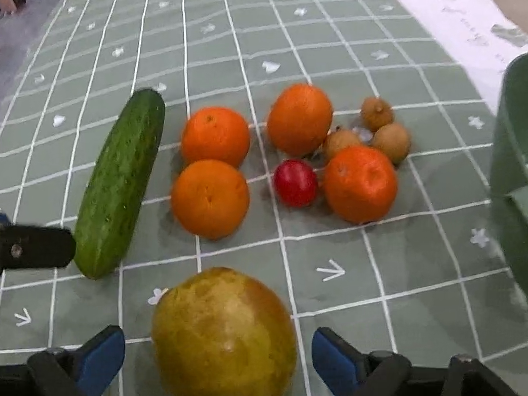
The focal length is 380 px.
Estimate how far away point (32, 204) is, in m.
0.275
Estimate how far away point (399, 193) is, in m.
0.218
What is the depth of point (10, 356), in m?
0.214
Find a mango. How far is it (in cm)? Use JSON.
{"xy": [225, 345], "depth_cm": 13.8}
